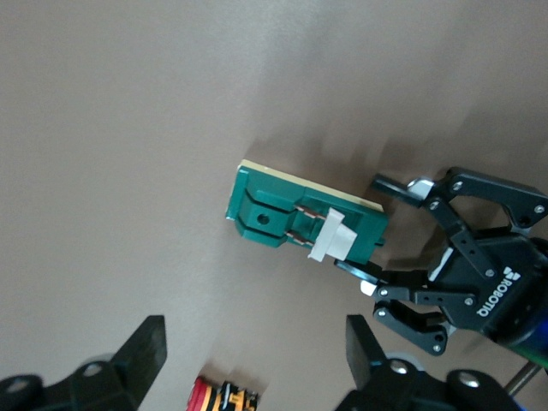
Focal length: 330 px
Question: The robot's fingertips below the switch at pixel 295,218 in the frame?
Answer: yes

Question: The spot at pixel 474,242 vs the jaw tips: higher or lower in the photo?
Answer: higher

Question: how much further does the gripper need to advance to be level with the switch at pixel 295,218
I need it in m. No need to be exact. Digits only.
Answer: 0.09

